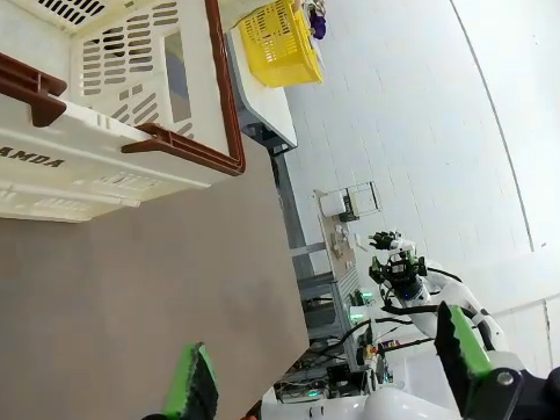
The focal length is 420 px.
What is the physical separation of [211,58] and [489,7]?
4782 millimetres

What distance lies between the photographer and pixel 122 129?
227 mm

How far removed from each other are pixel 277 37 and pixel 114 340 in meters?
1.117

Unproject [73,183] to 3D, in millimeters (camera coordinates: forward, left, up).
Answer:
(299, 160, 21)

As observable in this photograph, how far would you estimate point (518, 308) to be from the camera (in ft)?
12.045

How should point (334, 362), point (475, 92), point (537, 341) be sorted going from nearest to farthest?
point (334, 362) < point (537, 341) < point (475, 92)

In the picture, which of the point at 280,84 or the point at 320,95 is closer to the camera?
the point at 280,84

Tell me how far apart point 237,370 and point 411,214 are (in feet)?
12.359

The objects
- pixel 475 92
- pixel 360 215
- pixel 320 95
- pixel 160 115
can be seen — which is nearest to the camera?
pixel 160 115

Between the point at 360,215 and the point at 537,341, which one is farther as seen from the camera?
the point at 537,341

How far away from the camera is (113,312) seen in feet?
1.470

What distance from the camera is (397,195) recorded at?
4.248 meters

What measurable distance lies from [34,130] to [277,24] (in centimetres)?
123.0

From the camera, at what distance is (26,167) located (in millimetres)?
244

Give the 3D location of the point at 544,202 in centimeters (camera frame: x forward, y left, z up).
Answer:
(365.6, -266.4, 9.7)

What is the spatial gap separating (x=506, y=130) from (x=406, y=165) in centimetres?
113.5

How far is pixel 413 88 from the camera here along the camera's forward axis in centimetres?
423.0

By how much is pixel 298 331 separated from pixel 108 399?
75.8 cm

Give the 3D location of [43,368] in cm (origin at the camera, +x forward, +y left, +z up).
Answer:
(32.9, 22.3, -14.4)

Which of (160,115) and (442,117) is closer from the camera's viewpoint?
(160,115)

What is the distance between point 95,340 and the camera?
408 millimetres

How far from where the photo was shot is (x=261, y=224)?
1.020 meters

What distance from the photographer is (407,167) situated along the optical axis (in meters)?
4.217
